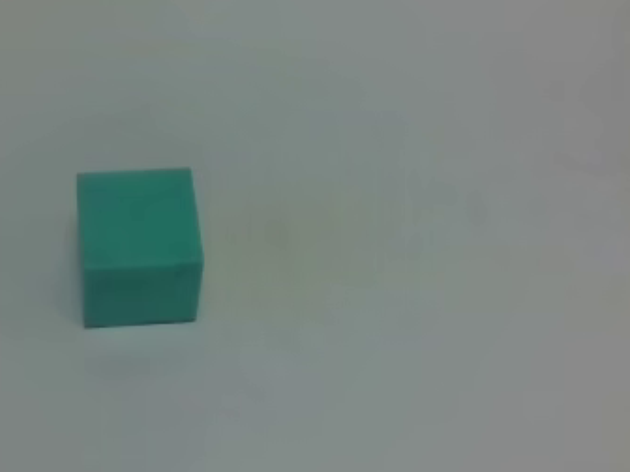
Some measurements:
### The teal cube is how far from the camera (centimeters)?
36.5 cm

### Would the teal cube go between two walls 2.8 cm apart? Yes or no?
No

